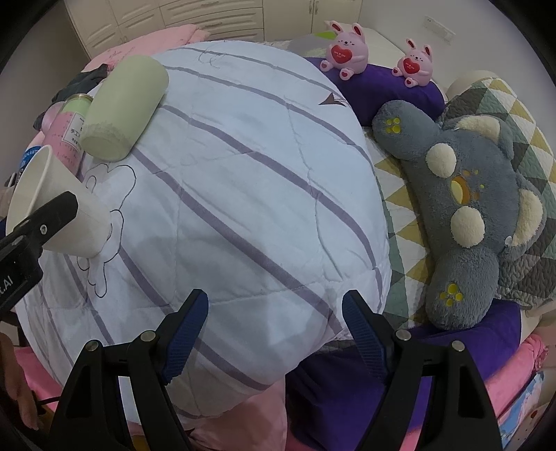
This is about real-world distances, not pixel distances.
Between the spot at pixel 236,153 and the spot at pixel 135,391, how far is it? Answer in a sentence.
The straight-line distance between the spot at pixel 135,391 and the spot at pixel 236,153 is 16.3 cm.
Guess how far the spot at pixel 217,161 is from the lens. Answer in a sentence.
Measured from the camera, the spot at pixel 217,161 is 15.6 cm away.
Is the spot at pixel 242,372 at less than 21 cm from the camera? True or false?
True
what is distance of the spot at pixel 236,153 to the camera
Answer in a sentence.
The spot at pixel 236,153 appears at a camera distance of 15.8 cm.
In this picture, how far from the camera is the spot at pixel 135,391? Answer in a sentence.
From the lens, the spot at pixel 135,391 is about 4.3 cm away.
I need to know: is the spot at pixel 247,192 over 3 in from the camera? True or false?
True
